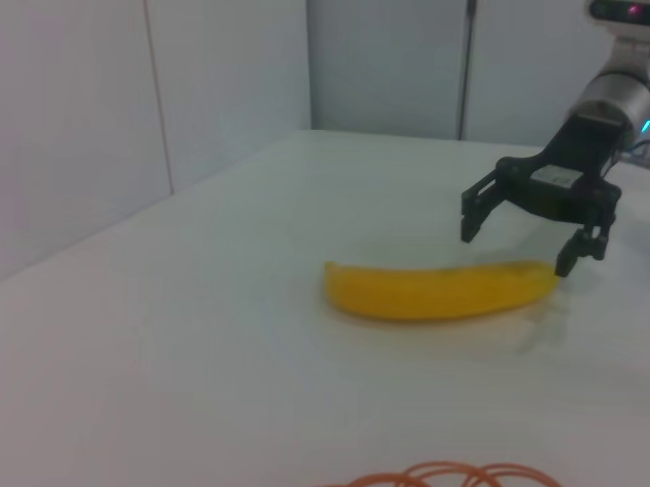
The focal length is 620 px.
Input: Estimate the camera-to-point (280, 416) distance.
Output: about 37.6 centimetres
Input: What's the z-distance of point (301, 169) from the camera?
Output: about 85.5 centimetres
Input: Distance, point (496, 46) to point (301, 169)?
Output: about 36.1 centimetres
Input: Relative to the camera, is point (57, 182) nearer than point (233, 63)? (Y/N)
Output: Y
